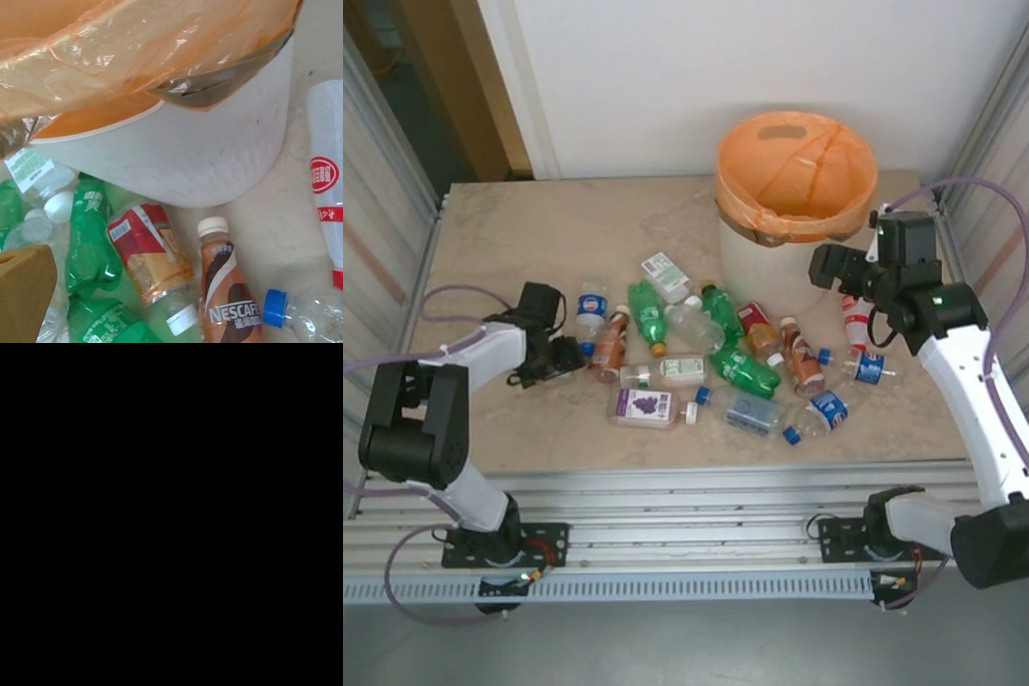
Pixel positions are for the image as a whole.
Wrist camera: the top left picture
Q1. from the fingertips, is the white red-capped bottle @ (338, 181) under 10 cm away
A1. no

